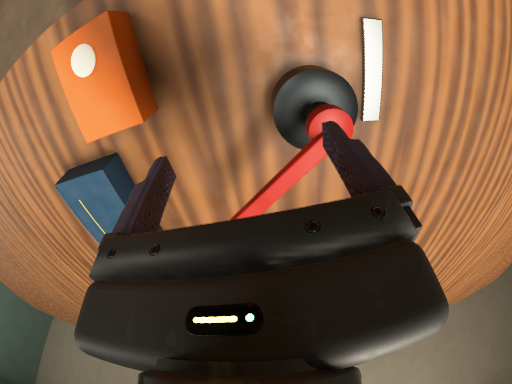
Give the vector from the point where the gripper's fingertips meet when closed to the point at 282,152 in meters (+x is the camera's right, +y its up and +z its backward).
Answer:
(0.045, 0.026, -0.153)

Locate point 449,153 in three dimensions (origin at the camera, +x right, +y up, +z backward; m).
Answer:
(0.361, 0.072, -0.293)

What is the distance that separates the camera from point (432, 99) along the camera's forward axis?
23.6cm

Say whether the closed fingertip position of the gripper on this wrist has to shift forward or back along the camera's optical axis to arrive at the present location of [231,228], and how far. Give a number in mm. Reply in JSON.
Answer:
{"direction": "back", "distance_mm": 83}

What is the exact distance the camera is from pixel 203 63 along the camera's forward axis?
0.22m

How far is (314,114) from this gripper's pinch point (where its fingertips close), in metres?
0.08

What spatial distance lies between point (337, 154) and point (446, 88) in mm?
300

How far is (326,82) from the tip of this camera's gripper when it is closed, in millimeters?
126

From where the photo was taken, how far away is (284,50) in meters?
0.21

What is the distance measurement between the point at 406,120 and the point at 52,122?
570 mm

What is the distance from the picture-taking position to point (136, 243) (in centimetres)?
6.9

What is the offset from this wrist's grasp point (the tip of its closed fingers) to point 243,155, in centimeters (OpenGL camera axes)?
(-0.9, 2.2, -15.5)

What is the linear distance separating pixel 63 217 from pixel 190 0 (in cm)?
53.4

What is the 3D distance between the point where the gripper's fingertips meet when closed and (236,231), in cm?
9.4

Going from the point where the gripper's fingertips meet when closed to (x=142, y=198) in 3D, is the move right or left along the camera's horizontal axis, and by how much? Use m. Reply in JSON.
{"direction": "left", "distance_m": 0.056}

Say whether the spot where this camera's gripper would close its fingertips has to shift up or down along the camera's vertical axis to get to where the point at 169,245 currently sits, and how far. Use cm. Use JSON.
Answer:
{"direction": "down", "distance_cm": 4.7}

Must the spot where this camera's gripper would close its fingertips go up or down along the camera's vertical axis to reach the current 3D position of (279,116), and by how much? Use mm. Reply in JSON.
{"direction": "up", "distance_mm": 52}

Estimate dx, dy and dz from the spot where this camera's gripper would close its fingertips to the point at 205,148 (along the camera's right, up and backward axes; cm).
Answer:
(-6.2, 3.1, -14.7)

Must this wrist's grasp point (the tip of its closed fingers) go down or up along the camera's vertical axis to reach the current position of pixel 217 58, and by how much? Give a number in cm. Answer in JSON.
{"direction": "up", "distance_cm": 12.5}

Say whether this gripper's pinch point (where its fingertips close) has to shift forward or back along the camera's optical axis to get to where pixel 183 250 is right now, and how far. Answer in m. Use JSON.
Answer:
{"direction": "back", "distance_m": 0.087}
